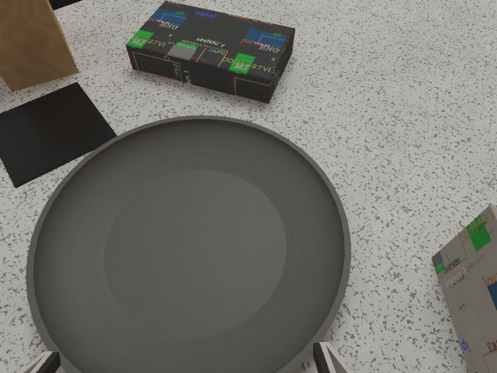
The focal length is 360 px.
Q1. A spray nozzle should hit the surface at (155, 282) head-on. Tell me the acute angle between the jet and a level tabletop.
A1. roughly 90 deg

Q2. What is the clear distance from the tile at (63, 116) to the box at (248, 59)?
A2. roughly 1.7in

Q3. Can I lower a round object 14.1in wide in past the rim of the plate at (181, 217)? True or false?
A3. false

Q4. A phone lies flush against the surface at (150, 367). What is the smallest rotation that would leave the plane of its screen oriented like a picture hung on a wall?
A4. roughly 65 deg

